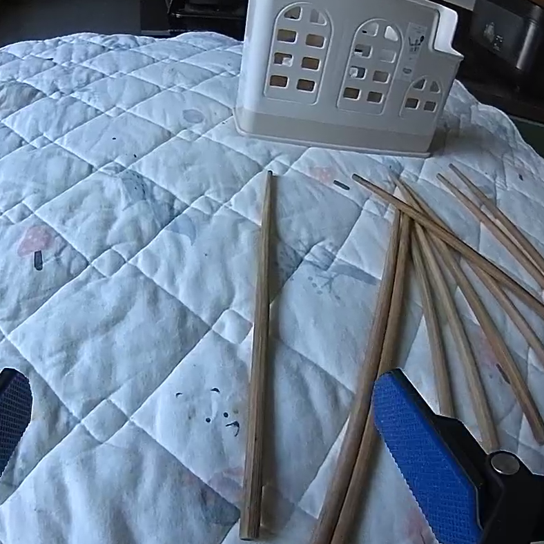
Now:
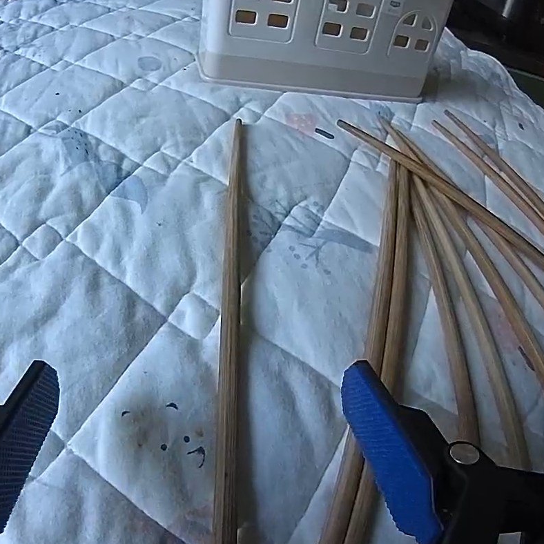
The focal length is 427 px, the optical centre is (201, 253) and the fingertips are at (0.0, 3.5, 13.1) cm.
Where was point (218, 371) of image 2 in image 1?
[251, 367]
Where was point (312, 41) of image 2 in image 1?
[334, 103]
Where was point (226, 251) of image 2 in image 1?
[258, 278]
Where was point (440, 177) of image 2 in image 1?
[438, 224]
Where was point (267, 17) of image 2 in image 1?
[297, 82]
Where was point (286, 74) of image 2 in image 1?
[311, 132]
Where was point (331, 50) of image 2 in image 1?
[350, 111]
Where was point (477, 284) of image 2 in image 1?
[463, 313]
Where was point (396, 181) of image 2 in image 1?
[399, 227]
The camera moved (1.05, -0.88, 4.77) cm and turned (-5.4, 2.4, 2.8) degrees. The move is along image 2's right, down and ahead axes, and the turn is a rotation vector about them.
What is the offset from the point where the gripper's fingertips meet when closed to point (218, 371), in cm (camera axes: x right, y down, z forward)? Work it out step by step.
Match in image 1: (251, 367)
Lens distortion: small
Without the rotation = (251, 367) rotated by (5.4, -2.4, -2.8) degrees = (237, 322)
Parallax in y = 322 − 371 = -49 px
Pixels from centre = 322 − 253 = 69 px
Depth = (focal length × move down − pixels from centre × move ahead) ÷ parallax = (427 × (-0.88) − 69 × 4.77) ÷ (-49) = (-375.76 − 329.13) ÷ (-49) = -704.89 ÷ (-49) = 14.4 cm
Right of the camera = (x − centre x) × depth ÷ focal length = (218 − 201) × 14.4 ÷ 427 = 0.6 cm
Down from the camera = (y − centre y) × depth ÷ focal length = (371 − 253) × 14.4 ÷ 427 = 4.0 cm
Offset = (right, down, depth) − fingertips = (0.6, 4.0, 14.4) − (0.0, 3.5, 13.1) = (0.6, 0.5, 1.3) cm
Between the fingers? maybe
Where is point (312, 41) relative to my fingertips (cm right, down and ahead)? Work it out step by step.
Match in image 1: (334, 103)
Lens distortion: too large to triangulate
Estimated depth ≈ 26.7 cm
Right of the camera ≈ 7.8 cm
Down from the camera ≈ -15.0 cm
Offset = (right, down, depth) − fingertips = (7.8, -15.0, 26.7) − (0.0, 3.5, 13.1) = (7.8, -18.5, 13.6) cm
Between the fingers? no
